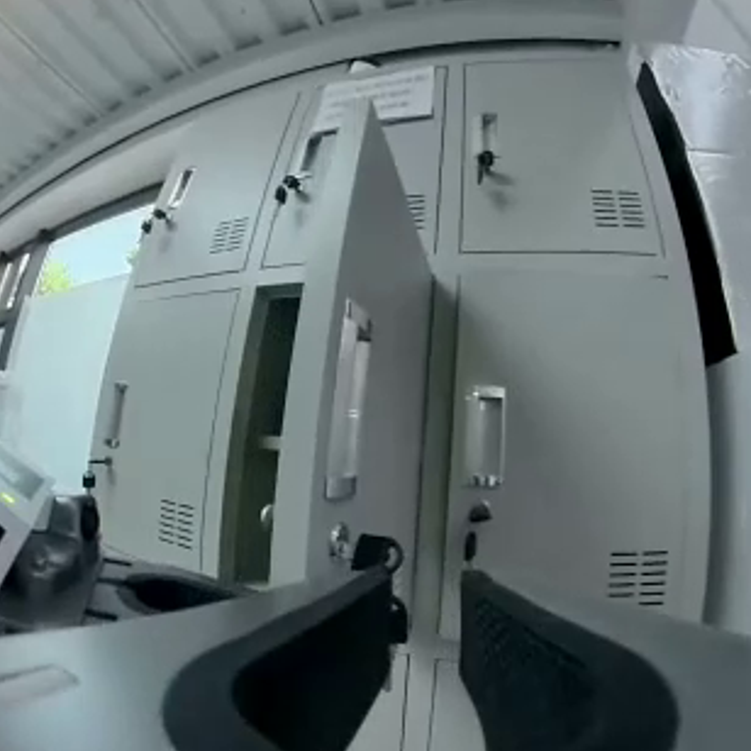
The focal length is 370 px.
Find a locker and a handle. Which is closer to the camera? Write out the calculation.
Locker: at (549, 164), depth: about 45.1 cm
Handle: at (486, 401), depth: about 39.8 cm
Comparison: 39.8 < 45.1
Closer to the camera: handle
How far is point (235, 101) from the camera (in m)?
1.312
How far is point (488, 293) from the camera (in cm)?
42.6
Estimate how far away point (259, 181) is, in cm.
54.6
